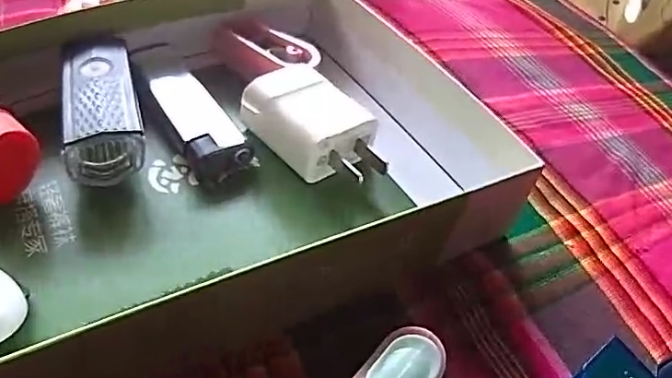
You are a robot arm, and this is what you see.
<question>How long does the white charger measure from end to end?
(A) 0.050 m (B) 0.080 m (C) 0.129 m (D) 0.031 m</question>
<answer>A</answer>
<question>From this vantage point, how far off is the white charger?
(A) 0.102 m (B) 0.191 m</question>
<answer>B</answer>
